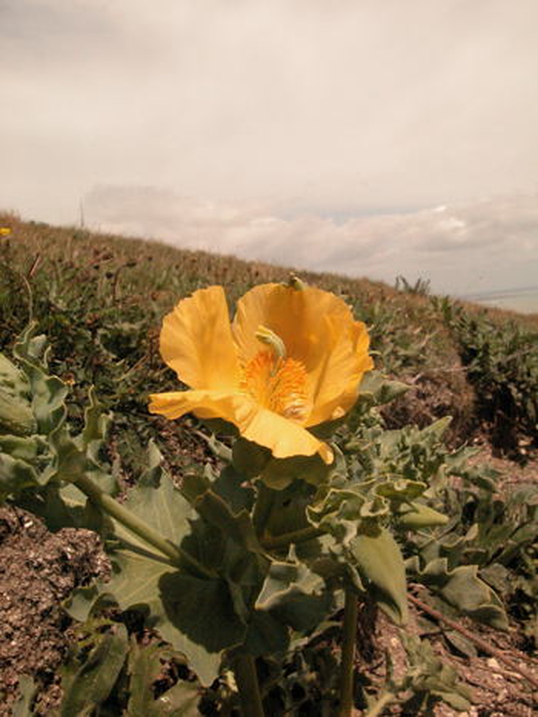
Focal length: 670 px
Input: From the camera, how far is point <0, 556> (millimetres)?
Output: Roughly 311 millimetres.
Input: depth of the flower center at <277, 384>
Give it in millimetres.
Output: Roughly 235 millimetres.
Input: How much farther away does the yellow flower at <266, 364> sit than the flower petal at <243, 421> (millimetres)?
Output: Roughly 36 millimetres.
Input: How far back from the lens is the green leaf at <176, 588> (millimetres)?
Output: Roughly 227 millimetres.
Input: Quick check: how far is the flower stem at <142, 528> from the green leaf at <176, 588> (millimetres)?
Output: Roughly 29 millimetres.
